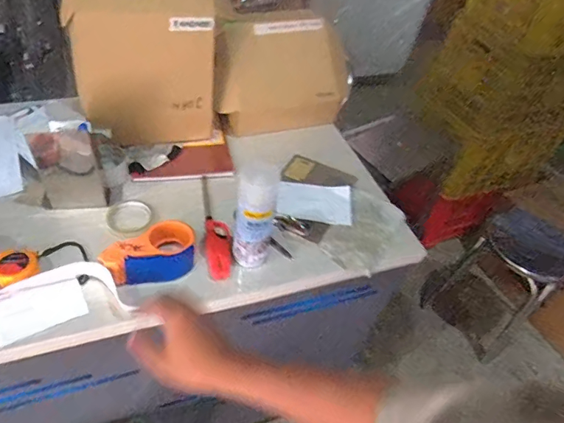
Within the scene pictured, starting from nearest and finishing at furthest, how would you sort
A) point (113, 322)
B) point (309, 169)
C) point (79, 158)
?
point (113, 322)
point (79, 158)
point (309, 169)

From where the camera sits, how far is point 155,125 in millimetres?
964

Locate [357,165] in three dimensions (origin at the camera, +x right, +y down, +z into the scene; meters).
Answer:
(0.188, -0.115, 1.112)

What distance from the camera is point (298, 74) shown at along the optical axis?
1.135 m

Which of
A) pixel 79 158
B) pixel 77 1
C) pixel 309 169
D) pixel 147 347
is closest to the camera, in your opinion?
pixel 147 347

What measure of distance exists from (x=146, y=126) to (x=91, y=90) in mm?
134

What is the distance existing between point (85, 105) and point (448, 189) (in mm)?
1261

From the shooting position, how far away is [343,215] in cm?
92.3

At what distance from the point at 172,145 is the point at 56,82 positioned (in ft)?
1.922

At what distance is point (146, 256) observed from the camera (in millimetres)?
728

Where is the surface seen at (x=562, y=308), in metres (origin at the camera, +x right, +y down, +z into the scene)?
(0.989, 0.342, 1.619)

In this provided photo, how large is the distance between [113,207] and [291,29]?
620 mm

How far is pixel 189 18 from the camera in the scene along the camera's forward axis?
0.868m

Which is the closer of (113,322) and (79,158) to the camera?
(113,322)

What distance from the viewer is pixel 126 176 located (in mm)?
929

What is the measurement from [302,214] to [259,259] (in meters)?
0.161

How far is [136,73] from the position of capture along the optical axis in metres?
0.891

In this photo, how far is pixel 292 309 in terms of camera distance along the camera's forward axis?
0.913m

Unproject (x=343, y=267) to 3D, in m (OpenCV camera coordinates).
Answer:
(0.114, 0.105, 0.838)

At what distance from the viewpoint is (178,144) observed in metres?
1.004

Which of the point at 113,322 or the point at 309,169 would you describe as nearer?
the point at 113,322

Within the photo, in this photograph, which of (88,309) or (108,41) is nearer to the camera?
(88,309)

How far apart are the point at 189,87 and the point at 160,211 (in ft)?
0.929
